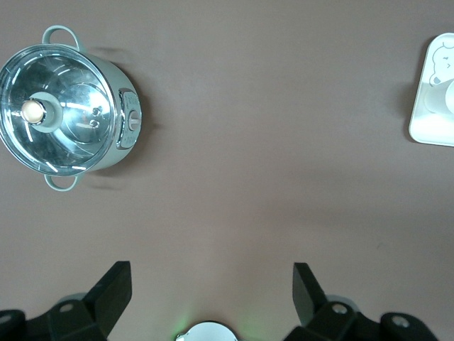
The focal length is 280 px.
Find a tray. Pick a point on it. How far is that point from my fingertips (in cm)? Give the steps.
Where the fingertips would meet: pixel (212, 277), depth: about 16.4 cm
Tray: pixel (425, 131), depth: about 58.6 cm
Forward = object depth - fingertip depth = 58.6 - 16.4 = 42.2 cm
Right of the fingertips: about 43.4 cm
Down from the fingertips: about -15.2 cm
Total distance = sqrt(forward^2 + right^2 + down^2) = sqrt(42.2^2 + 43.4^2 + (-15.2)^2) = 62.4 cm
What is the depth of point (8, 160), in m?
0.676
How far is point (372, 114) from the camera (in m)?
0.597
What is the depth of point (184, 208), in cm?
66.7
